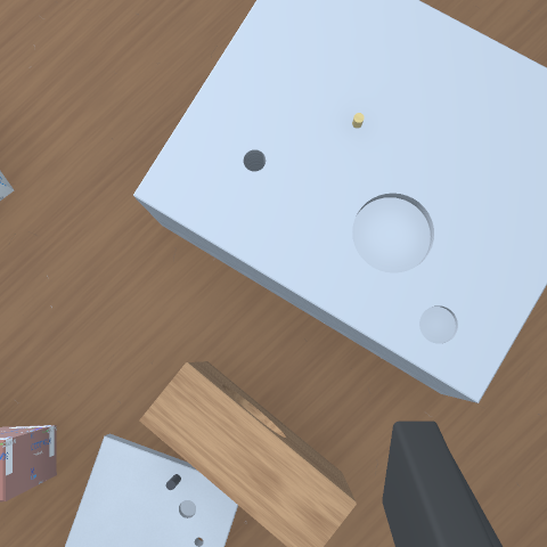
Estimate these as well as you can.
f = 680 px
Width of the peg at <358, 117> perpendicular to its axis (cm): 0.4 centimeters
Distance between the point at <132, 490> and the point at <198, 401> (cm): 8.8 centimeters
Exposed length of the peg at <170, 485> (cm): 1.7 centimeters
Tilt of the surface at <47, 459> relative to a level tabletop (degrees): 90°
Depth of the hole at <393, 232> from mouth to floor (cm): 0.8 centimeters
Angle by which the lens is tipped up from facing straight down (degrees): 7°
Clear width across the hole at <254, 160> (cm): 1.0 centimeters
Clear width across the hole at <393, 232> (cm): 3.4 centimeters
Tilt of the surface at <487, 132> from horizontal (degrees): 0°
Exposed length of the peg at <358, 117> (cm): 0.7 centimeters
